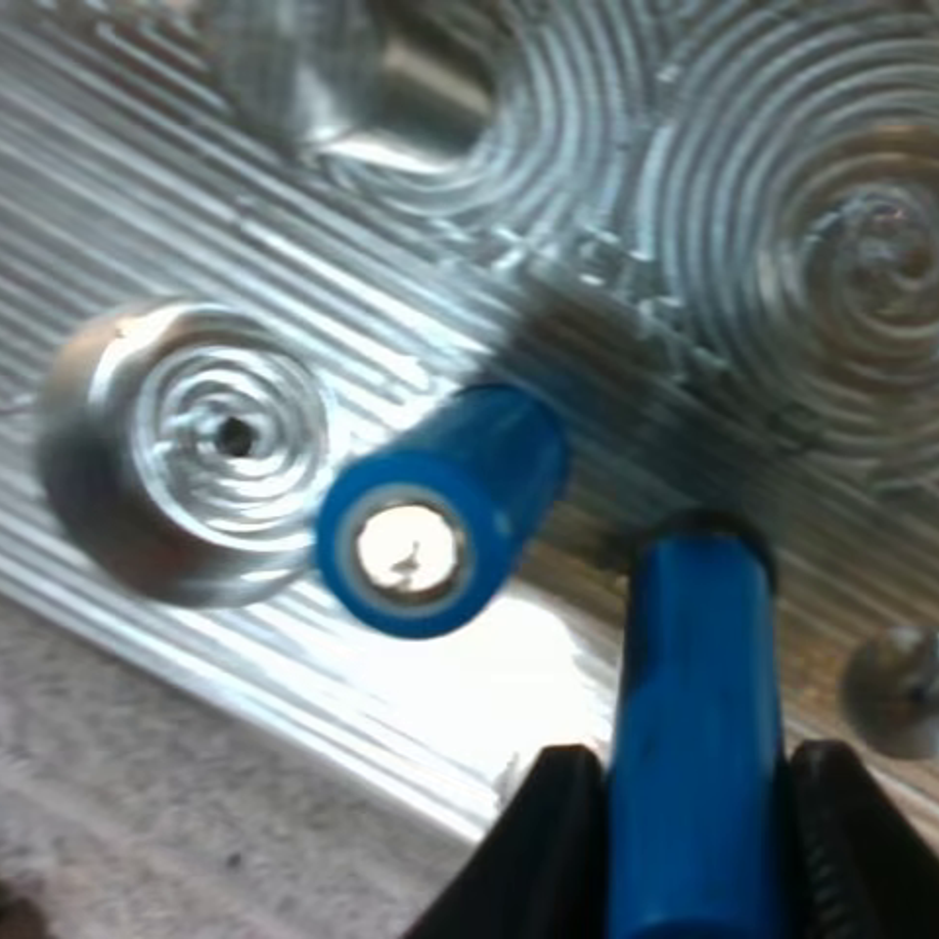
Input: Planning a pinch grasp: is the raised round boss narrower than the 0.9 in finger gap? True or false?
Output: False
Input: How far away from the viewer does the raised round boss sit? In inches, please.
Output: About 6.2 in
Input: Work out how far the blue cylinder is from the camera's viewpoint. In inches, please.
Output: About 4.4 in
